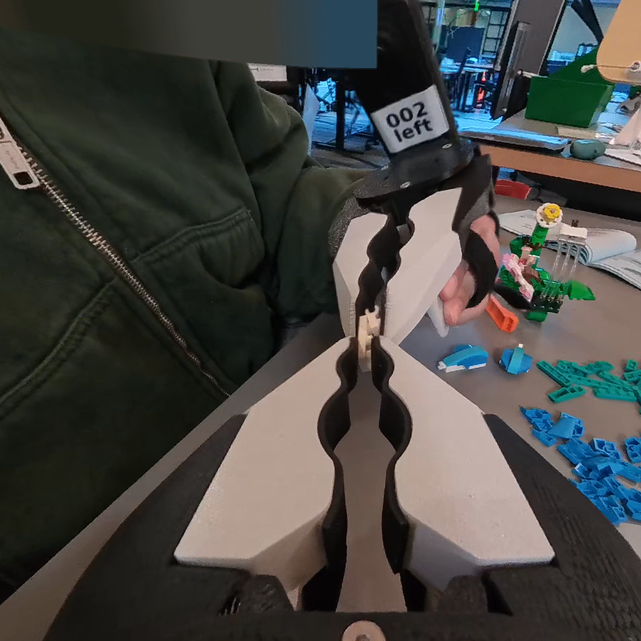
Query: Work out which of the spot at pixel 514,47 and the spot at pixel 354,211 is closer to the camera.
Result: The spot at pixel 354,211.
Query: So is the spot at pixel 248,390 further from the camera than 50 cm, would you say?
Result: No.
Query: Camera-wise, the spot at pixel 153,267 or the spot at pixel 557,339, which is closer?
Result: The spot at pixel 153,267.
Query: Which one is closer to the lens, the spot at pixel 59,231 or the spot at pixel 274,361, in this image?
Result: The spot at pixel 59,231.
Query: What's the straight distance from the spot at pixel 557,339 over to the spot at pixel 274,361?
Result: About 26.9 cm.
